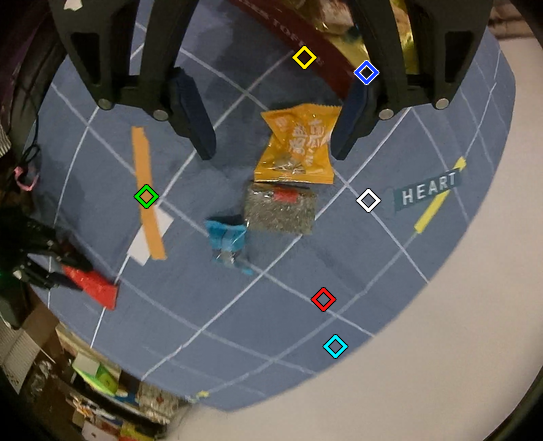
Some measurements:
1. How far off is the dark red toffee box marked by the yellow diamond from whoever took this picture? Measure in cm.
15.0 cm
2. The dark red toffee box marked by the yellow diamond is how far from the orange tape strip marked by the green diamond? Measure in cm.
19.7 cm
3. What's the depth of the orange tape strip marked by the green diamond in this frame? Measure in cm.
17.6 cm
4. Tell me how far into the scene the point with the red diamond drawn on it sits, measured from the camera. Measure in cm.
23.6 cm
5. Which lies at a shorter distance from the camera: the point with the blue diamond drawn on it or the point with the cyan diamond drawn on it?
the point with the blue diamond drawn on it
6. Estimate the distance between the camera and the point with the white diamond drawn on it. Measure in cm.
20.3 cm
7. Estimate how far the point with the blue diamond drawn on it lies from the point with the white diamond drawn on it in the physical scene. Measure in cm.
16.2 cm
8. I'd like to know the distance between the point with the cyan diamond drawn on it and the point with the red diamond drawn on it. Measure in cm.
11.7 cm
